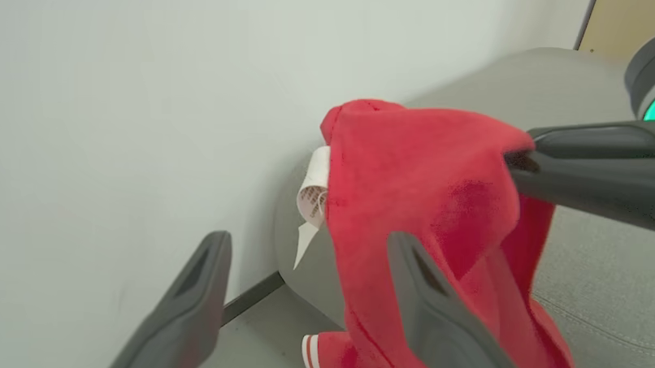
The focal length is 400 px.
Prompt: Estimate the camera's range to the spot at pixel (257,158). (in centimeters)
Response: It's about 62.2 cm away.

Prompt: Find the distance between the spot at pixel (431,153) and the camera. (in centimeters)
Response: 13.7 cm, roughly.

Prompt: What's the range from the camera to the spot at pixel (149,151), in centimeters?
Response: The camera is 48.5 cm from the spot at pixel (149,151).

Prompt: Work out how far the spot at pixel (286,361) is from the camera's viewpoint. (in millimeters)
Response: I'd estimate 677 mm.

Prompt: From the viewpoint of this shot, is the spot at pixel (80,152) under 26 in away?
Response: yep

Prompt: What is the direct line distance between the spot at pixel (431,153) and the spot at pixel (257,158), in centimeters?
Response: Just about 50.7 cm.

